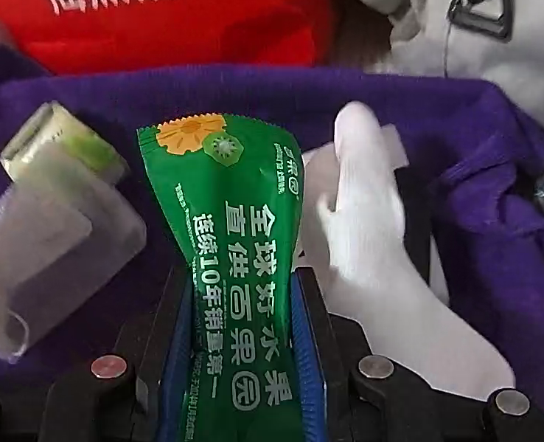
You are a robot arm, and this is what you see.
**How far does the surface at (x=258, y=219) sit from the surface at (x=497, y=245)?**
About 100 mm apart.

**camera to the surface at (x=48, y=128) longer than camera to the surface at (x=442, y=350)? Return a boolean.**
True

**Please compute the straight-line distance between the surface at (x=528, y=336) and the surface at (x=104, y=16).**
Just about 271 mm.

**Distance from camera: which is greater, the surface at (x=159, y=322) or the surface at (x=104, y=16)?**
The surface at (x=104, y=16) is further away.

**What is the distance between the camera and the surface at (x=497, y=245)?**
Depth: 162 mm.

